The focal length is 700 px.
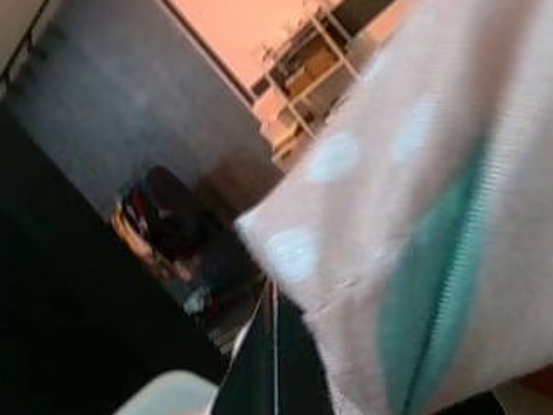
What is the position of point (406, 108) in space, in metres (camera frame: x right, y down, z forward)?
(0.012, -0.009, 0.063)

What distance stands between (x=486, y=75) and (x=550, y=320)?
0.94 inches

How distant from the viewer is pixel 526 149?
6.1 cm

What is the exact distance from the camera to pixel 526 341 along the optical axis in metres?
0.067

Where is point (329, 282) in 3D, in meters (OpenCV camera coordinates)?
(0.005, 0.007, 0.064)

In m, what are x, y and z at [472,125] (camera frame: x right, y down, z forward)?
(0.017, -0.007, 0.061)

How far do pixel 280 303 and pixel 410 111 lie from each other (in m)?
0.026

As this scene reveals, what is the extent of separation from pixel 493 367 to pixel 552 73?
0.092 feet

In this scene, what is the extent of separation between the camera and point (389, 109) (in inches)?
2.53

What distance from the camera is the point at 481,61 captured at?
0.199 ft

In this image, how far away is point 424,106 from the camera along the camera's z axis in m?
0.062

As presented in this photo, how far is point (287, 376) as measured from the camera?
0.233 feet

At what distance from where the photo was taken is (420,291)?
6.3 centimetres

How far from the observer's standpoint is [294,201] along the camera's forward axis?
0.068 m

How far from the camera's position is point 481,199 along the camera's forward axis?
62 millimetres
